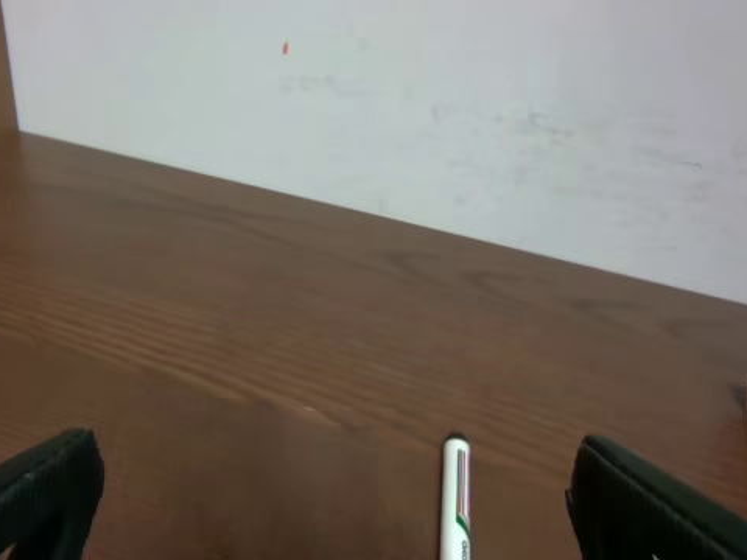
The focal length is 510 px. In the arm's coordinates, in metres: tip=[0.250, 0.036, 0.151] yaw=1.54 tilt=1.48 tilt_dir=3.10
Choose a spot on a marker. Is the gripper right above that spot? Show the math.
Marker: pixel (455, 515)
Going straight down, the gripper lands: below the image
Offset right in the image ≈ 0.092 m
Offset up in the image ≈ 0.100 m
Image right, in the arm's axes = (cos(yaw), sin(yaw)) = (cos(1.54), sin(1.54)) = (0.031, 1.000)
Image up, in the arm's axes = (-sin(yaw), cos(yaw)) = (-1.000, 0.031)
Move = offset right · image right + offset up · image up = 0.092 · (0.031, 1.000) + 0.100 · (-1.000, 0.031) = (-0.097, 0.095) m
Goal = tip + move = (0.250, 0.036) + (-0.097, 0.095) = (0.153, 0.131) m
Distance to move = √((-0.097)² + 0.095²) = 0.136 m
Lined up (within 0.02 m)? 0.136 ≥ 0.02, so no
